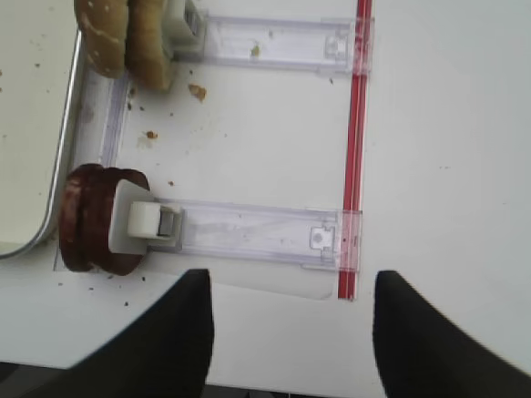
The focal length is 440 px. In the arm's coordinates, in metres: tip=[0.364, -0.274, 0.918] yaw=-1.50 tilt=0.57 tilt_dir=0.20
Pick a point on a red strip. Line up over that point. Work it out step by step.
Red strip: at (347, 282)
Where the gripper would land: (313, 282)
Gap right in the picture ≈ 0.021 m
Gap up in the picture ≈ 0.001 m
Picture right, in the arm's axes = (cos(yaw), sin(yaw)) = (cos(-1.50), sin(-1.50)) = (0.071, -0.997)
Picture up, in the arm's axes = (-sin(yaw), cos(yaw)) = (0.997, 0.071)
Move = gap right × picture right + gap up × picture up = 0.021 × (0.071, -0.997) + 0.001 × (0.997, 0.071) = (0.002, -0.021) m
Target = tip + move = (0.364, -0.274) + (0.002, -0.021) = (0.366, -0.295) m
Distance to move = √(0.002² + (-0.021)²) = 0.021 m
Lined up before moving (within 0.02 m)? 0.021 ≥ 0.02, so no
